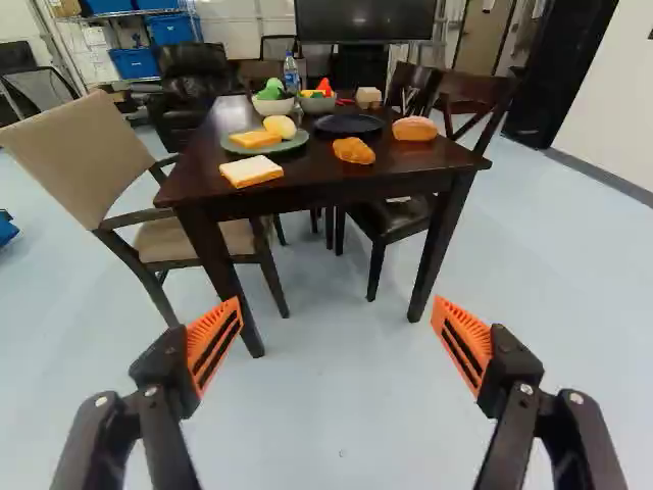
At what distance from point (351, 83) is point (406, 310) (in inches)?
144.93

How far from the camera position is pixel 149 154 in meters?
0.957

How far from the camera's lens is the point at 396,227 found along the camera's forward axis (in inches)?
38.18

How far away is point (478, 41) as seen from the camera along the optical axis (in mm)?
3942

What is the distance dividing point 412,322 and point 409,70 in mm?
1196

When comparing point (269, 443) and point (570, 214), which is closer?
point (269, 443)

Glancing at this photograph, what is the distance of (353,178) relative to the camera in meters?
0.565

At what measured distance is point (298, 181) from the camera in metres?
0.548

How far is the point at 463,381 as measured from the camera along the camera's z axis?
0.943 metres

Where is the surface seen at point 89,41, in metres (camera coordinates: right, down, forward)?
(-2.845, -2.474, 2.625)

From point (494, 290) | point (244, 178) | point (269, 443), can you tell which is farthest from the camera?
point (494, 290)

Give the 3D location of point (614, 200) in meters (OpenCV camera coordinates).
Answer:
(2.382, -0.472, 2.005)

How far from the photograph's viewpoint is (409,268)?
139.0 cm

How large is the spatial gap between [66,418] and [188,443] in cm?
48.7

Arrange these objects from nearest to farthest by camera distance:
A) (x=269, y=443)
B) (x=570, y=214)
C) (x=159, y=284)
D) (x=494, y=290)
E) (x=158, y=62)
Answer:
(x=269, y=443), (x=159, y=284), (x=494, y=290), (x=570, y=214), (x=158, y=62)

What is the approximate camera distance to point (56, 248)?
5.065ft

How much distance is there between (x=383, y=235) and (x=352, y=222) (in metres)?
0.797

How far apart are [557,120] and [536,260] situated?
7.449 ft

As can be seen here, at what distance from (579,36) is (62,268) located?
4618mm

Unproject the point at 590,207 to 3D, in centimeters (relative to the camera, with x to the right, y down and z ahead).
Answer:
(204.7, -38.7, 191.1)

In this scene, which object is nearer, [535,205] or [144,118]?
[535,205]

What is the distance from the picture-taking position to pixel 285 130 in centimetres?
72.8

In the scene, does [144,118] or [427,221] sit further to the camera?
[144,118]
